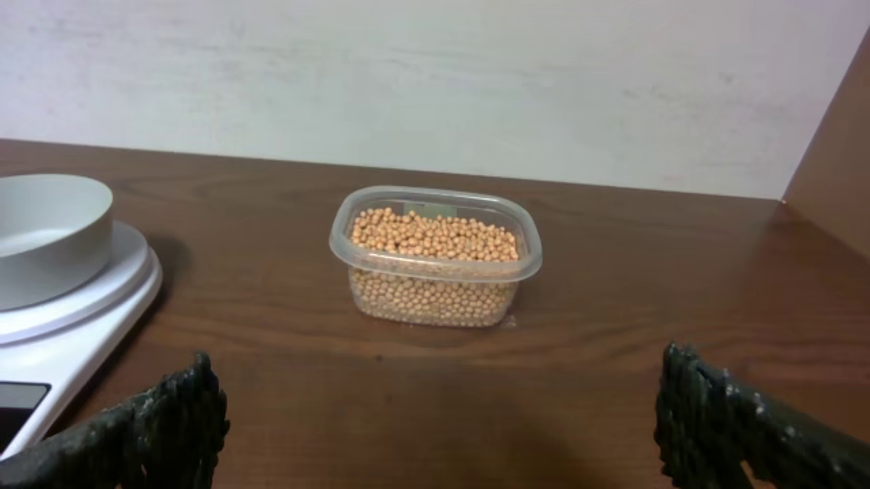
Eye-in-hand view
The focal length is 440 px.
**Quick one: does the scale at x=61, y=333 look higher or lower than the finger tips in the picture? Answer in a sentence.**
The scale at x=61, y=333 is higher in the picture.

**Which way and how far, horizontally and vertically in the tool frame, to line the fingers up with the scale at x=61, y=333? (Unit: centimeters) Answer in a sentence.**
The sideways and vertical offset from the gripper's axis to the scale at x=61, y=333 is 24.2 cm to the left and 10.2 cm down.

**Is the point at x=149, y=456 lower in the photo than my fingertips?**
Yes.

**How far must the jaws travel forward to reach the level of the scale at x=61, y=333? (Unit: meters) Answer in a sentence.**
In the gripper's forward direction, the gap from the tips to the scale at x=61, y=333 measures 0.161 m.

